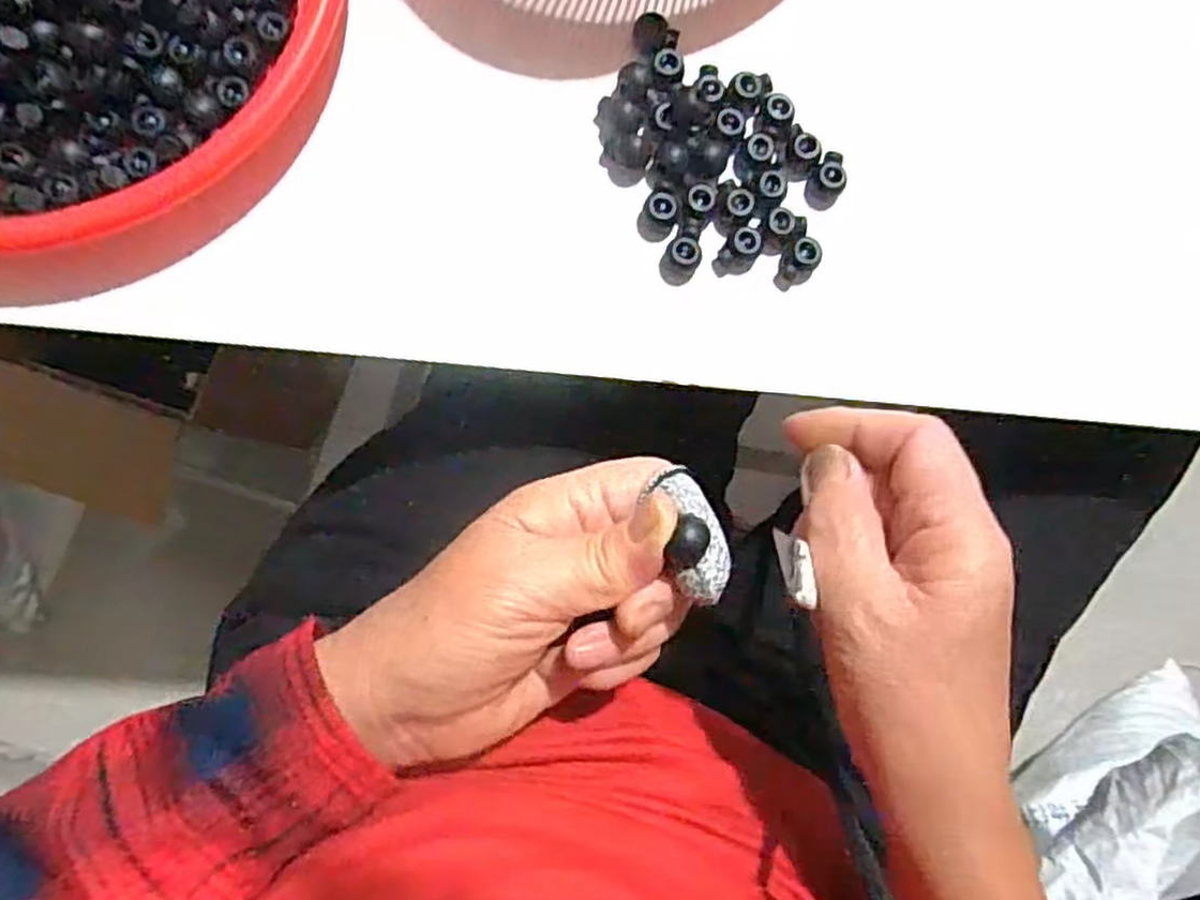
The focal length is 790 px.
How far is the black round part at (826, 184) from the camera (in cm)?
34.1
